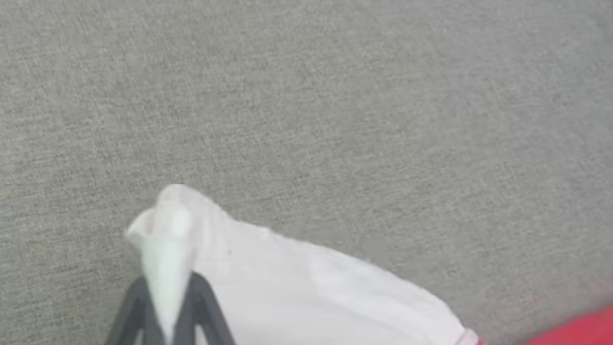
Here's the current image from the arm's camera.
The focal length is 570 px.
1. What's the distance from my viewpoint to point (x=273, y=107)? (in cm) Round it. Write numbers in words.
twenty-five centimetres
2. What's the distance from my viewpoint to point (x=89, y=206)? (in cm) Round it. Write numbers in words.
twenty centimetres
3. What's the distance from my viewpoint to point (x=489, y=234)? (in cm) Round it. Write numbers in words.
twenty-six centimetres
